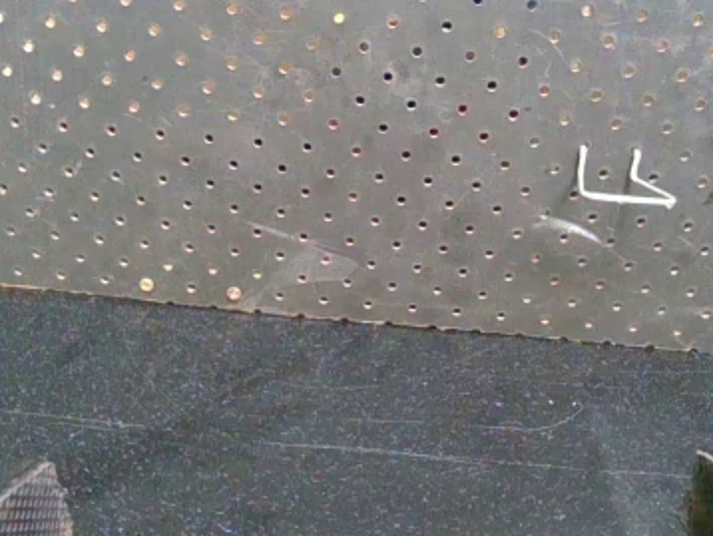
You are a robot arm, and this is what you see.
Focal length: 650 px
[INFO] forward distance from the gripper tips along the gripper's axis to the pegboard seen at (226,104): 254 millimeters
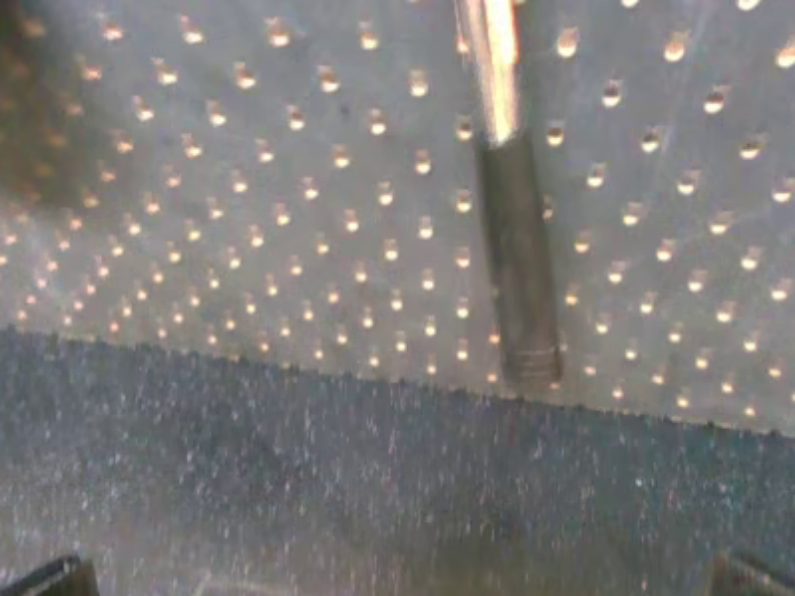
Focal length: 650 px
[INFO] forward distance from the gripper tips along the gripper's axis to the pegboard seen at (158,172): 158 millimeters
